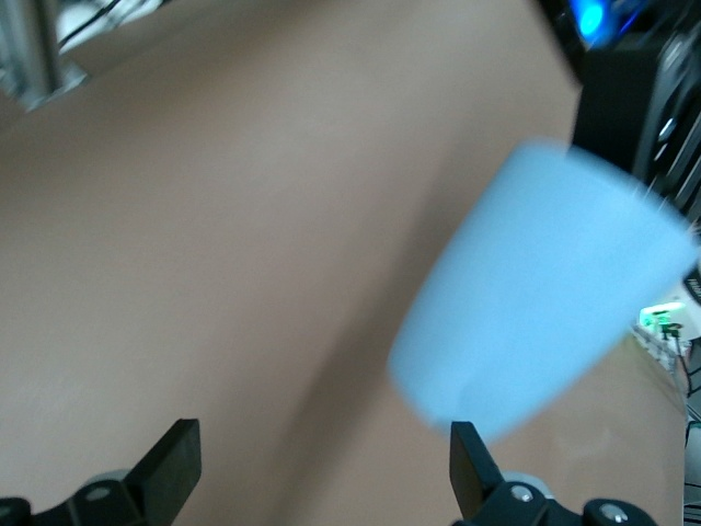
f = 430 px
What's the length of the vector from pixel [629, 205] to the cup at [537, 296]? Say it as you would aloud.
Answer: fifty-one millimetres
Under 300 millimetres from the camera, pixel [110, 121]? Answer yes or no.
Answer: no
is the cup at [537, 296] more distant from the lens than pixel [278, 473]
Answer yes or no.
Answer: no
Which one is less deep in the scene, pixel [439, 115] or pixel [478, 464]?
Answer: pixel [478, 464]
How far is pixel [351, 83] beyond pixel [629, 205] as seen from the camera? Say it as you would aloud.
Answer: five hundred forty millimetres
